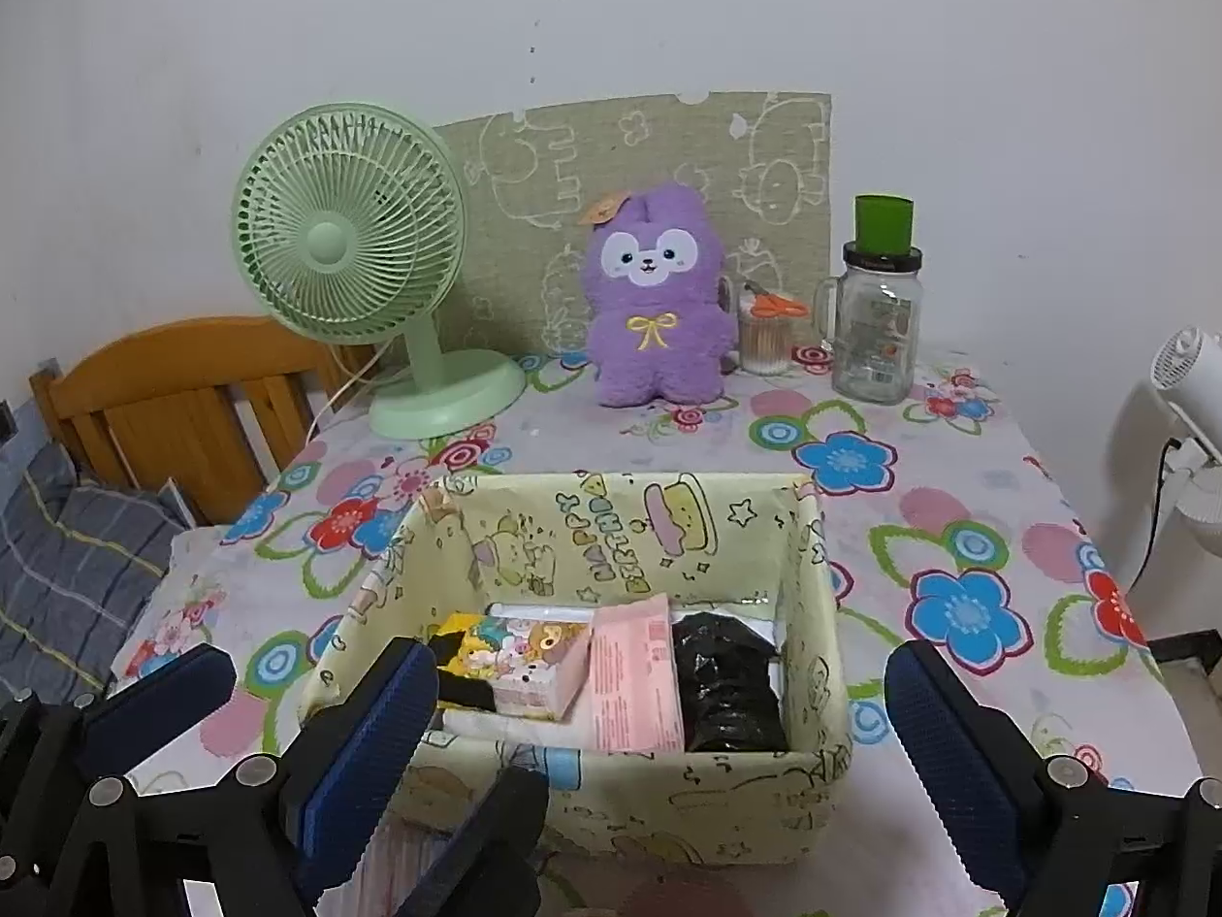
Q: Moving your eyes upward from the bottom of the picture, which do you hit first: the flat pink packet at x=632, y=674 or the fuzzy purple plush?
A: the flat pink packet
Q: If this photo is mirrored horizontally, which side of the fuzzy purple plush will the round-grilled green fan be on, right or left?
A: right
Q: To centre the round-grilled green fan in the next shot, should the wrist yaw left or right?
A: left
Q: In a depth map where nearer surfaces are rendered brighter, which of the flat pink packet at x=632, y=674 or the round-grilled green fan would appear darker?
A: the round-grilled green fan
